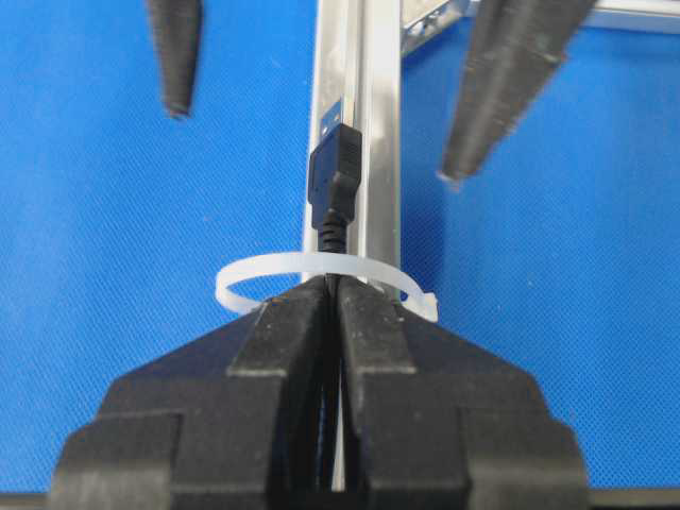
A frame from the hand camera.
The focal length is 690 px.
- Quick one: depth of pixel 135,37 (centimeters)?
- 27.1 cm
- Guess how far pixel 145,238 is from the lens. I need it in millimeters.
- 236 mm
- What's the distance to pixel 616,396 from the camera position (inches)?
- 8.8 in
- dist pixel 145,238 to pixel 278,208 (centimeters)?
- 4.7 cm
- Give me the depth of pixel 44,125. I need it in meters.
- 0.252 m
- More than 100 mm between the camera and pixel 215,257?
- yes
